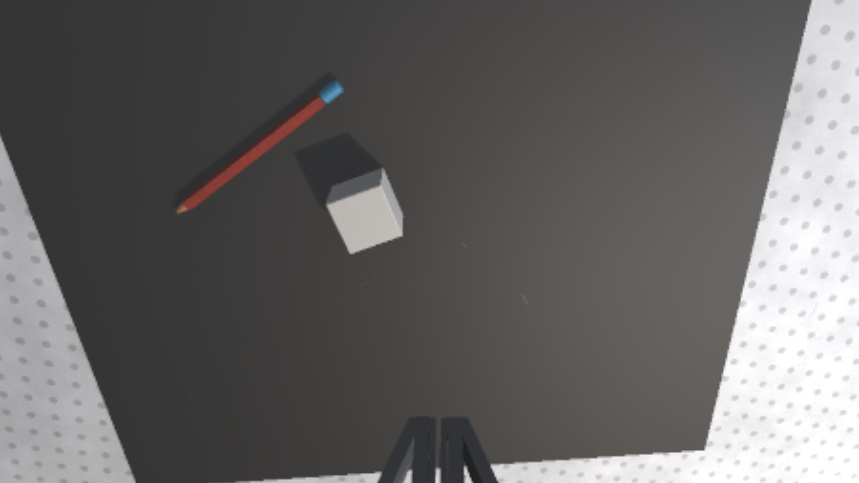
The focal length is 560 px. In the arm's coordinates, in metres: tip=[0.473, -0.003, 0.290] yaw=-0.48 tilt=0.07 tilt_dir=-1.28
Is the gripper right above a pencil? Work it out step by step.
Pencil: pixel (262, 146)
Going straight down, the gripper lands at: (422, 152)
Error right in the picture ≈ -0.086 m
Error up in the picture ≈ 0.005 m
Picture right, in the arm's axes = (cos(yaw), sin(yaw)) = (cos(-0.48), sin(-0.48)) = (0.887, -0.462)
Picture up, in the arm's axes = (-sin(yaw), cos(yaw)) = (0.462, 0.887)
Move = error right × picture right + error up × picture up = -0.086 × (0.887, -0.462) + 0.005 × (0.462, 0.887) = (-0.074, 0.044) m
New position = tip + move = (0.473, -0.003) + (-0.074, 0.044) = (0.399, 0.041) m
Distance to move = √((-0.074)² + 0.044²) = 0.086 m
Lined up (within 0.02 m)? 0.086 ≥ 0.02, so no
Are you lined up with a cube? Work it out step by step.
Cube: pixel (365, 210)
Going straight down, the gripper lands at: (422, 152)
Error right in the picture ≈ -0.031 m
Error up in the picture ≈ -0.023 m
Picture right, in the arm's axes = (cos(yaw), sin(yaw)) = (cos(-0.48), sin(-0.48)) = (0.887, -0.462)
Picture up, in the arm's axes = (-sin(yaw), cos(yaw)) = (0.462, 0.887)
Move = error right × picture right + error up × picture up = -0.031 × (0.887, -0.462) + (-0.023) × (0.462, 0.887) = (-0.038, -0.006) m
New position = tip + move = (0.473, -0.003) + (-0.038, -0.006) = (0.435, -0.009) m
Distance to move = √((-0.038)² + (-0.006)²) = 0.038 m
Lined up (within 0.02 m)? 0.038 ≥ 0.02, so no
